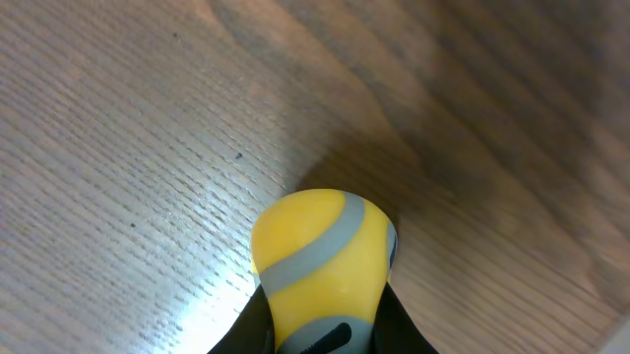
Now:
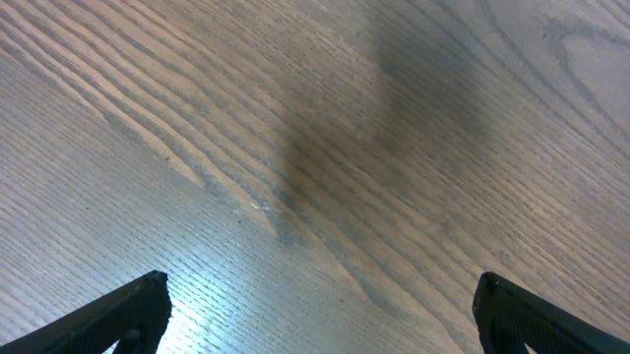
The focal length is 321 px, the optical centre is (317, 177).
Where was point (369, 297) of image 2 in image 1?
[235, 39]
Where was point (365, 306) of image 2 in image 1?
[227, 55]
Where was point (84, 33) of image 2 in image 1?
out of view
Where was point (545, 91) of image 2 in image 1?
out of view
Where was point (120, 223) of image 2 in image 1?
out of view
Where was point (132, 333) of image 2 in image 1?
on the gripper
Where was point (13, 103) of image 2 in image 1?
out of view
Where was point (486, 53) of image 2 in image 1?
out of view
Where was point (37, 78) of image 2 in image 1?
out of view
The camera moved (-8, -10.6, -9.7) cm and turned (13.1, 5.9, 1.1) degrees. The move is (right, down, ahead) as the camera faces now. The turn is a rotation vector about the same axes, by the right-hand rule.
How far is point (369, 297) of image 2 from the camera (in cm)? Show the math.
Same point in image 1: (235, 39)
Lens distortion: small
Corrected for the turn = (235, 39) rotated by (-13.1, -5.9, -1.1) degrees = (204, 118)
Disparity in y = 118 − 297 = -179 px
Pixels from centre = 118 − 177 = -59 px
Depth = (focal length × move down − pixels from centre × move ahead) ÷ disparity = (321 × (-10.6) − (-59) × (-9.7)) ÷ (-179) = (-3402.6 − 572.3) ÷ (-179) = -3974.9 ÷ (-179) = 22.2 cm
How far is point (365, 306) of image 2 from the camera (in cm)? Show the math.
Same point in image 1: (227, 55)
Lens distortion: small
Corrected for the turn = (227, 55) rotated by (-13.1, -5.9, -1.1) degrees = (195, 133)
Disparity in y = 133 − 306 = -173 px
Pixels from centre = 133 − 177 = -44 px
Depth = (focal length × move down − pixels from centre × move ahead) ÷ disparity = (321 × (-10.6) − (-44) × (-9.7)) ÷ (-173) = (-3402.6 − 426.8) ÷ (-173) = -3829.4 ÷ (-173) = 22.1 cm
